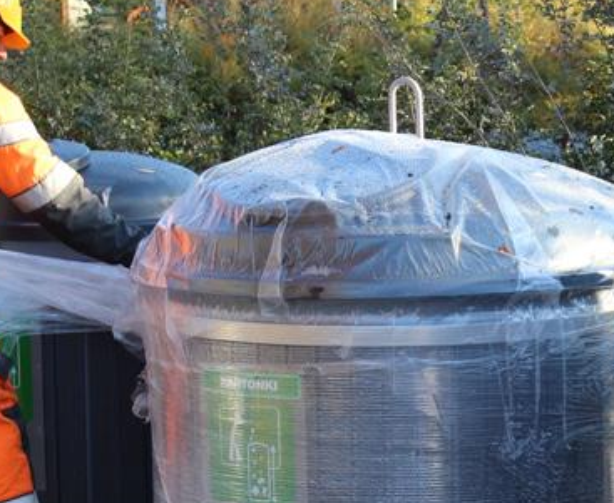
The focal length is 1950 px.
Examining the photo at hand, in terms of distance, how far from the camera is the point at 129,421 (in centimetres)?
563

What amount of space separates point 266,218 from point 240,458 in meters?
0.57

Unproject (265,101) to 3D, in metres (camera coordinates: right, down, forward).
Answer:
(-0.16, -0.59, 7.64)

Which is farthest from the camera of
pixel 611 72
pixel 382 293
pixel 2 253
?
pixel 611 72

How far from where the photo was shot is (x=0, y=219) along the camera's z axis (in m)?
5.76

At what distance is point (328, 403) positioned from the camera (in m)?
4.44

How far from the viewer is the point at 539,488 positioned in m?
4.51

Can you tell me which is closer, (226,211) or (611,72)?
(226,211)

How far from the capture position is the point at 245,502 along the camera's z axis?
4584 millimetres

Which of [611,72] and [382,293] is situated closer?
[382,293]

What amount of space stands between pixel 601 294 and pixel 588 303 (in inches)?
2.0

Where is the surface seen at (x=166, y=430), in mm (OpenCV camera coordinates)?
(-347, 443, 4817)

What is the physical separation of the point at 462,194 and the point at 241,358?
0.64 m

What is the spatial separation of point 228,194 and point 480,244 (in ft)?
2.05

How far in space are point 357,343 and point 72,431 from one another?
1.47 m

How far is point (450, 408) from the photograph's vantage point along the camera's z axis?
174 inches

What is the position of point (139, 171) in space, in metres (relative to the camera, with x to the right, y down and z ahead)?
(-0.49, -0.24, 5.79)

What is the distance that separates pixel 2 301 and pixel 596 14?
88.7 inches

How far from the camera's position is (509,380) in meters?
4.46

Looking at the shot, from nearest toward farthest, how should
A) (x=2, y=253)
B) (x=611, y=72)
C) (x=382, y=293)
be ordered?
(x=382, y=293) → (x=2, y=253) → (x=611, y=72)

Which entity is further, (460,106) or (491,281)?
(460,106)

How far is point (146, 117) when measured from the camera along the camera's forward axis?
310 inches

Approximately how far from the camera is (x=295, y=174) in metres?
4.67
